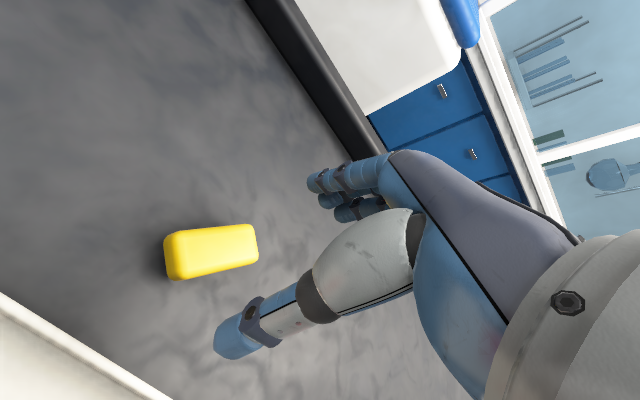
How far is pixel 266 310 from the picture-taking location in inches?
4.03

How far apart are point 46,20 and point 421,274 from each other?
243mm

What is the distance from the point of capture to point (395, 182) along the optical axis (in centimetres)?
10.1

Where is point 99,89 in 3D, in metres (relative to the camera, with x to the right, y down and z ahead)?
(-0.138, -0.069, 0.179)

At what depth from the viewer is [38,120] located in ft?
0.503

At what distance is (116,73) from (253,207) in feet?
0.429

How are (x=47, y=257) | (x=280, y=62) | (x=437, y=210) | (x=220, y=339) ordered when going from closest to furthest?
1. (x=437, y=210)
2. (x=220, y=339)
3. (x=47, y=257)
4. (x=280, y=62)

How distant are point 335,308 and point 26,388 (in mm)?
146

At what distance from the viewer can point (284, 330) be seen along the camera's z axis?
101 mm

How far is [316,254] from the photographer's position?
0.285 metres

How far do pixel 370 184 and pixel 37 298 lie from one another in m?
0.167

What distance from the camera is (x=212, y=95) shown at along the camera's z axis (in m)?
0.242

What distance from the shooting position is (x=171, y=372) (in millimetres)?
168

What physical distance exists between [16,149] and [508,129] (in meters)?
2.240

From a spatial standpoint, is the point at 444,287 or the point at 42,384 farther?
the point at 42,384

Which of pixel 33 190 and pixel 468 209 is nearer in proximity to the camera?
pixel 468 209

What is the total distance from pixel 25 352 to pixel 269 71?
282 millimetres

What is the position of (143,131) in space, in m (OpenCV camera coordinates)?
(-0.119, -0.046, 0.192)

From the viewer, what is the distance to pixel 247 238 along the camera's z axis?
8.07 inches

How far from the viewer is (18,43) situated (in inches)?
6.12

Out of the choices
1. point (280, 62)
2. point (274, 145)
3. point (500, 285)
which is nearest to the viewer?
point (500, 285)

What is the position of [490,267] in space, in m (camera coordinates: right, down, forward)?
(0.035, 0.014, 0.058)

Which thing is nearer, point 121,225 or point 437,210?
point 437,210
